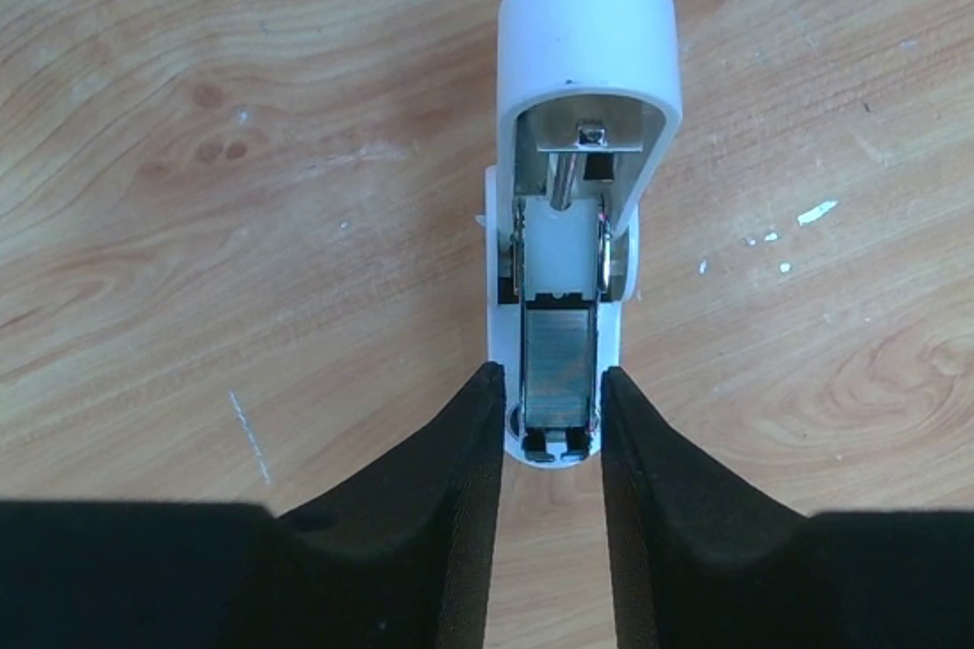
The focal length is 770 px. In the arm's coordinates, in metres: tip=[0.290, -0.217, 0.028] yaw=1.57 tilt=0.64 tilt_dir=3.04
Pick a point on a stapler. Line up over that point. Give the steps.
Stapler: pixel (589, 75)
Spot straight below the gripper: (549, 376)
Offset right in the image ~ 0.000 m
Offset up in the image ~ 0.055 m
Image right, in the arm's axes = (cos(yaw), sin(yaw)) = (cos(1.57), sin(1.57)) = (0.001, 1.000)
Image up, in the arm's axes = (-sin(yaw), cos(yaw)) = (-1.000, 0.001)
Move = offset right * image right + offset up * image up = 0.000 * (0.001, 1.000) + 0.055 * (-1.000, 0.001) = (-0.055, 0.000) m
Target = tip + move = (0.290, -0.217) + (-0.055, 0.000) = (0.235, -0.217) m
Distance to move = sqrt((-0.055)**2 + 0.000**2) = 0.055 m
Already lined up (within 0.02 m)? 0.055 >= 0.02, so no
